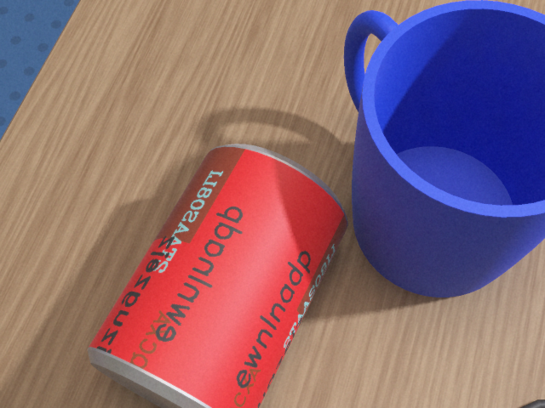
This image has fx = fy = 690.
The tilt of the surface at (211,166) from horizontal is 43 deg.
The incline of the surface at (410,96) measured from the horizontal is 88 deg.
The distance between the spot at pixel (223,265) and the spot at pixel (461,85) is 14 cm.
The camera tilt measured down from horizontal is 65 deg.
